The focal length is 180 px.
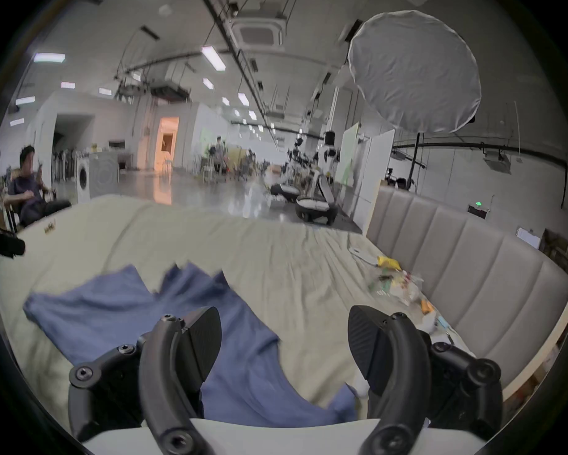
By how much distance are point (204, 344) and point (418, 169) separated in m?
8.170

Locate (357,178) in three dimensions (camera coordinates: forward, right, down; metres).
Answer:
(3.522, 1.602, -1.074)

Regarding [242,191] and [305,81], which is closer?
[242,191]

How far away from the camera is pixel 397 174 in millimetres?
5882

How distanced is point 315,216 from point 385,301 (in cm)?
246.7

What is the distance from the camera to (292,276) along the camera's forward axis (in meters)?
0.541

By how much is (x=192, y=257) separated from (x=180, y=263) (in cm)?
5.4

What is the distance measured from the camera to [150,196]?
2939 millimetres

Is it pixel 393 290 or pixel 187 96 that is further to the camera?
pixel 187 96

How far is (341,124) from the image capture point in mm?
5130

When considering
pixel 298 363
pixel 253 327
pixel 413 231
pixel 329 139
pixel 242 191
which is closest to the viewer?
pixel 298 363

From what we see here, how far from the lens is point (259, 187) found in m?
5.398

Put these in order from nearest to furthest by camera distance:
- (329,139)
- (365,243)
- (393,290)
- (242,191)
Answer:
(393,290)
(365,243)
(329,139)
(242,191)

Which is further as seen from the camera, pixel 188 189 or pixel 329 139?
pixel 188 189

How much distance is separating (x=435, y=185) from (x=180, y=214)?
7.404 metres

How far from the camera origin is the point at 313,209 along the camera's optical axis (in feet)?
9.341

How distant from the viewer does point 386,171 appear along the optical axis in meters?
2.265

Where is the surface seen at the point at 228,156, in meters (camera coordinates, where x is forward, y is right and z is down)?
(6.178, -2.121, -2.707)

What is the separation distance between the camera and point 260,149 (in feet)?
21.860

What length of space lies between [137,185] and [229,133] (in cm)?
441.1

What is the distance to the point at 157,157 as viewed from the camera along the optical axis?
554.5cm

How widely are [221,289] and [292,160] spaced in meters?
3.805

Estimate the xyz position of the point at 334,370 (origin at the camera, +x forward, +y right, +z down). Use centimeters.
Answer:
(25.6, 9.6, 27.4)
